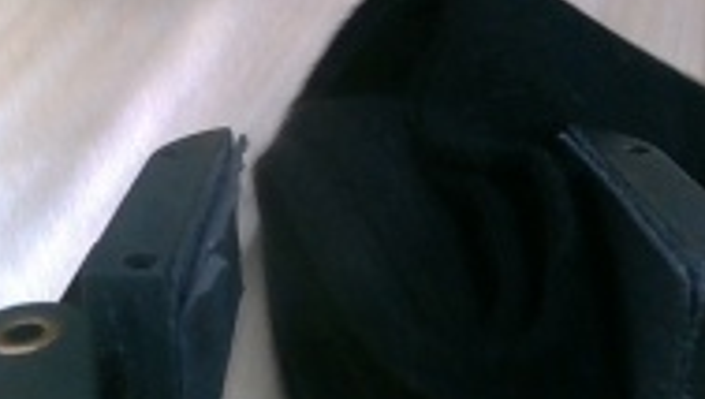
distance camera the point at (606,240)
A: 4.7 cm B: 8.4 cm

B: 8.4 cm

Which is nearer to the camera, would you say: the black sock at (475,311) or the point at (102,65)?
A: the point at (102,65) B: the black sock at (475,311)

B: the black sock at (475,311)

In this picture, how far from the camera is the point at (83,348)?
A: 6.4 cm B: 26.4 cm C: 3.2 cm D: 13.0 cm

A: 6.4 cm

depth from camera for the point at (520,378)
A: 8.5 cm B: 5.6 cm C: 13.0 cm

A: 8.5 cm

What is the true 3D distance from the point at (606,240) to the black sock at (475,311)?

1.6 cm

